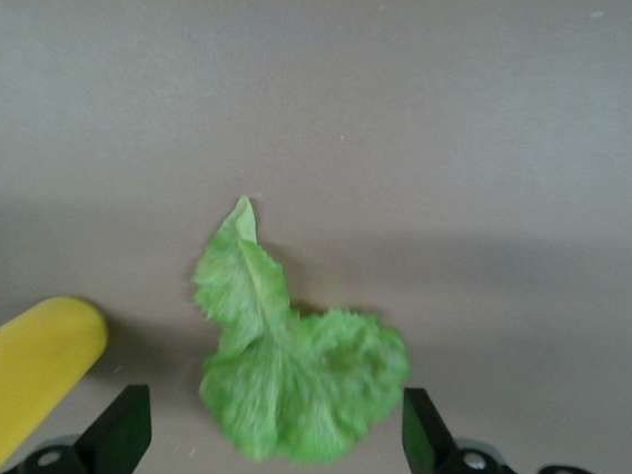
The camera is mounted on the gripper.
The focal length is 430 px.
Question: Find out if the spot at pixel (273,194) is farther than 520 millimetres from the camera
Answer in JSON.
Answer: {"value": false}

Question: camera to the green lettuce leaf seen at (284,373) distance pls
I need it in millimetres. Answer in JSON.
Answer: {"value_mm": 256}

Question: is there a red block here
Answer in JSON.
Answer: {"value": false}

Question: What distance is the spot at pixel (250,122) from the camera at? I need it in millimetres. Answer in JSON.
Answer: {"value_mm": 242}

